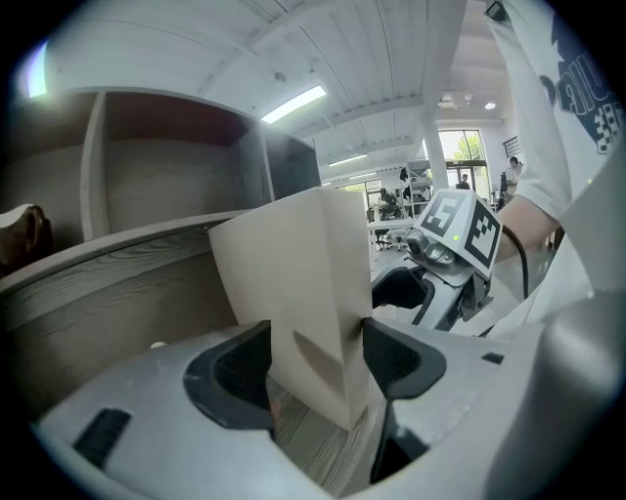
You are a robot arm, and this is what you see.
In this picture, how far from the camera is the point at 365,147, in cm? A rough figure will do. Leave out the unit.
365
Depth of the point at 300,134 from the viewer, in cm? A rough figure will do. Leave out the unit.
275
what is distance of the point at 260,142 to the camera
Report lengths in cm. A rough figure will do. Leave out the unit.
28
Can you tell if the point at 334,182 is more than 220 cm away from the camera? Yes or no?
yes
